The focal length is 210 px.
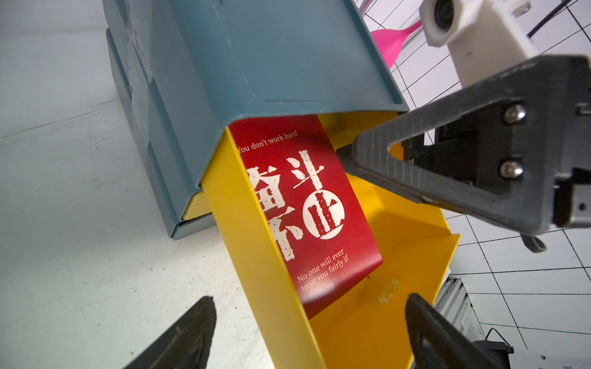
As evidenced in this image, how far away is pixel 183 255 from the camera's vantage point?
0.239 metres

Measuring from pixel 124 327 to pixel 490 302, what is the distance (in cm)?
82.5

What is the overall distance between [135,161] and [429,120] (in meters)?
0.294

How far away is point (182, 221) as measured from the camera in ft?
0.599

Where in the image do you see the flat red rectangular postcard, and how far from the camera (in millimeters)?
[307, 208], 143 millimeters

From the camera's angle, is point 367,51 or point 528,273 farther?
point 528,273

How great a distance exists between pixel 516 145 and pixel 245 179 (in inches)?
4.58

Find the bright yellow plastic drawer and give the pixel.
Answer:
(393, 243)

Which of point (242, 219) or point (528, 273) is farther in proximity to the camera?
point (528, 273)

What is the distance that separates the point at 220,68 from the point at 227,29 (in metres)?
0.022

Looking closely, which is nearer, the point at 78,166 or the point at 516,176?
the point at 516,176

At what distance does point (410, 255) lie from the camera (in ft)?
0.659

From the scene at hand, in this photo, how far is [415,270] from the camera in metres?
0.177

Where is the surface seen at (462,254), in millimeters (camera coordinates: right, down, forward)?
(471, 196, 623)

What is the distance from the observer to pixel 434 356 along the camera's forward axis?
0.074 m

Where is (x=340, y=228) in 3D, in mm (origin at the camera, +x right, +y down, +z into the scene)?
(26, 29, 151)

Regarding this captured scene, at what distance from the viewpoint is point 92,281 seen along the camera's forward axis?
0.624 ft

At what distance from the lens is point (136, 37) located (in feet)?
0.436

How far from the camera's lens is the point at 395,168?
0.097 metres
